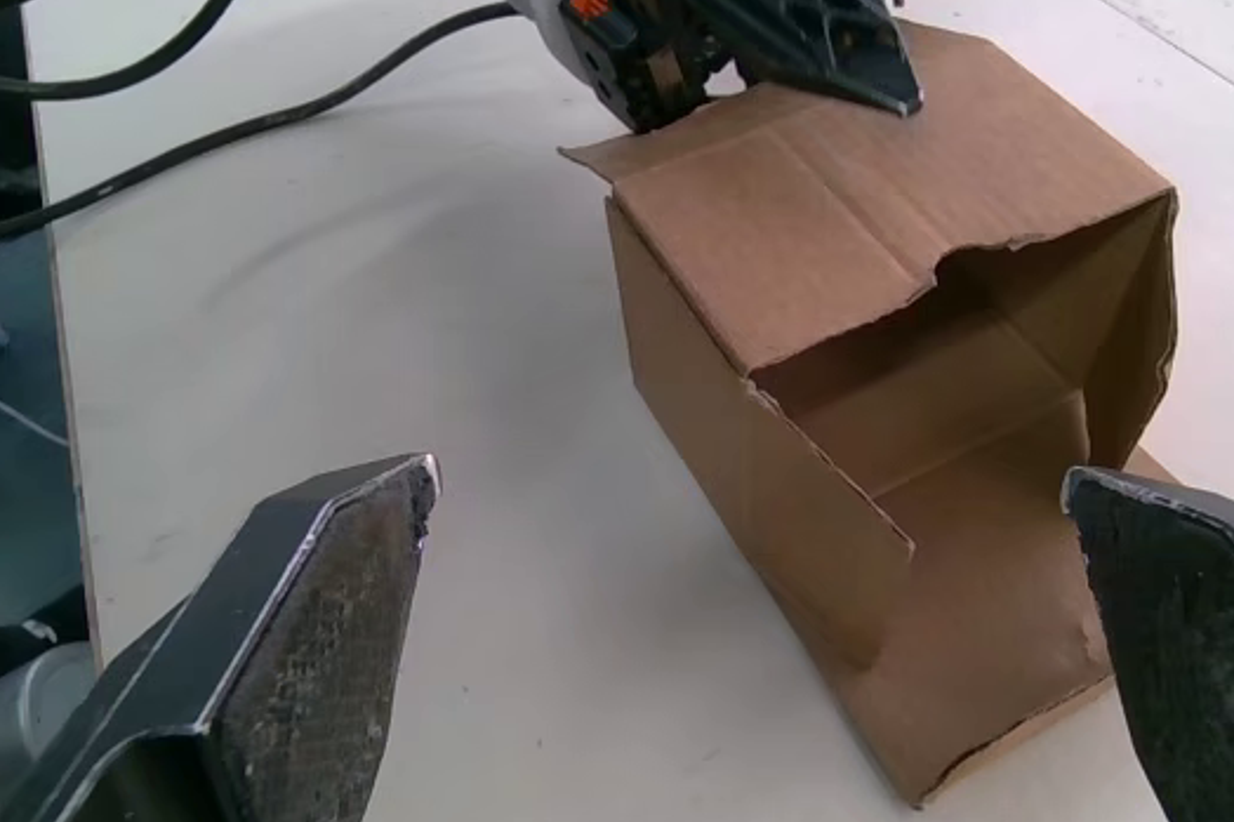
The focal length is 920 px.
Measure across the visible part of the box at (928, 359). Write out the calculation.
Real size ≈ 11.9 cm
Edge pixels: (711, 499), (1173, 202)
Size in the image = √((1173 − 711)² + (499 − 202)²) = 549 px
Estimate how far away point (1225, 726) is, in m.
0.073
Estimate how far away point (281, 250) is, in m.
0.311
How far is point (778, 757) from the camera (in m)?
0.201
